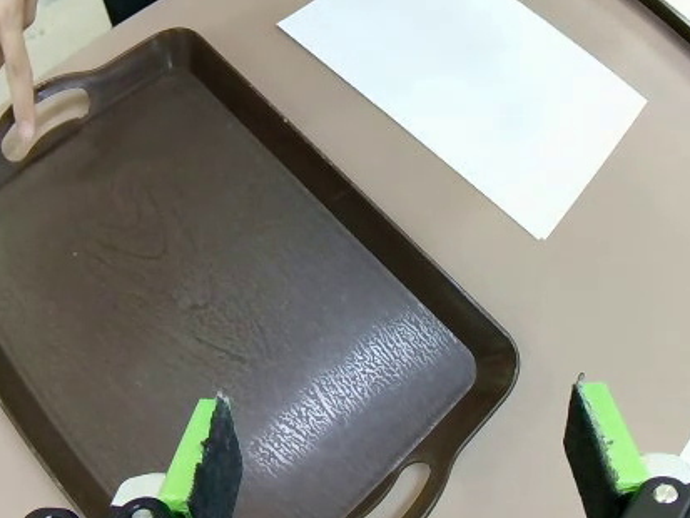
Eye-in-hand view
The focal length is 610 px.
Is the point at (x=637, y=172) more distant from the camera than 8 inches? Yes.
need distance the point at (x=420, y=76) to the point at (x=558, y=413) 12.0 inches.
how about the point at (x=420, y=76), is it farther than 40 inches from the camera No.
